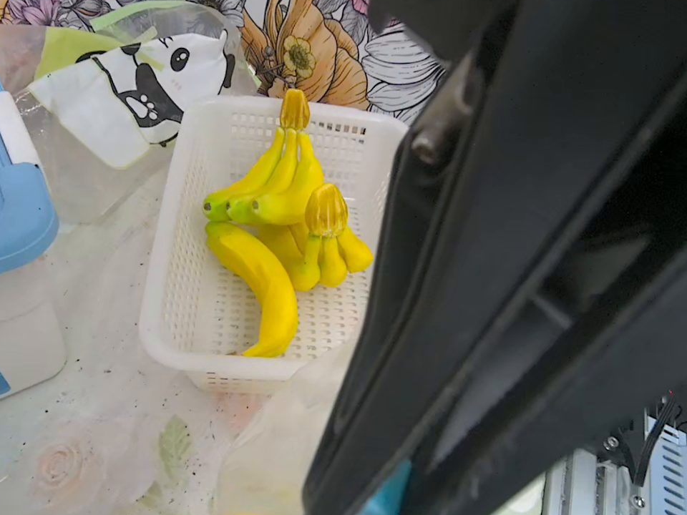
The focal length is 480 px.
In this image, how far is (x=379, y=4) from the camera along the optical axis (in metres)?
0.10

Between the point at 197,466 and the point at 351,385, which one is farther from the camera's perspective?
the point at 197,466

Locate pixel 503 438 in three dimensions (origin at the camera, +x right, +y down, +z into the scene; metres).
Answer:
(0.023, 0.025, 0.070)

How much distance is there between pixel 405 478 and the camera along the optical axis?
3.16 inches

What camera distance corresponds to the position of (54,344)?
1.273 feet

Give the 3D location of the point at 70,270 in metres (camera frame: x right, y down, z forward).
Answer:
(-0.296, 0.014, 0.498)

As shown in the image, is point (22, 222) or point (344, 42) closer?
point (22, 222)

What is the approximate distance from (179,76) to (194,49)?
3.8cm

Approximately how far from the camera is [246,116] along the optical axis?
585mm

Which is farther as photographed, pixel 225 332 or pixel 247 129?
pixel 247 129

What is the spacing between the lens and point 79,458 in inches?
14.71

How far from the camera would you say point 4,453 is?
0.36 m

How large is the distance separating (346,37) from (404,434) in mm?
783

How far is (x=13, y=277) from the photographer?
1.019ft

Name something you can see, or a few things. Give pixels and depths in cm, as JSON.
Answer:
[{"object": "white basket", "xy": [200, 325], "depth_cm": 47.9}]

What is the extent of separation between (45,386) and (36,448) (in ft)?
0.18

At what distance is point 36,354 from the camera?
1.234ft

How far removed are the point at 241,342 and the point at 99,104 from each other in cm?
30.7
